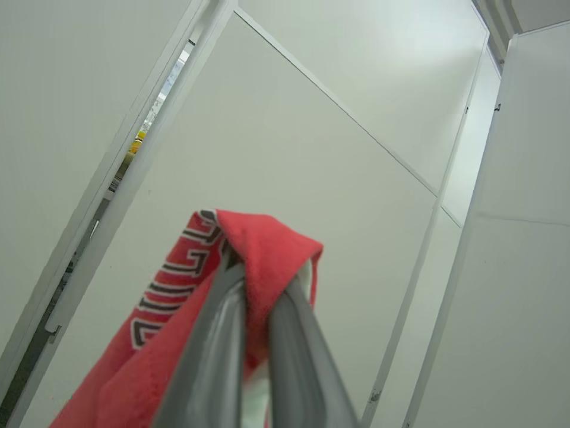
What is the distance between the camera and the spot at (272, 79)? 67.6cm
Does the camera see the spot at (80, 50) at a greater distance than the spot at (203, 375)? yes
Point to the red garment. (268, 244)
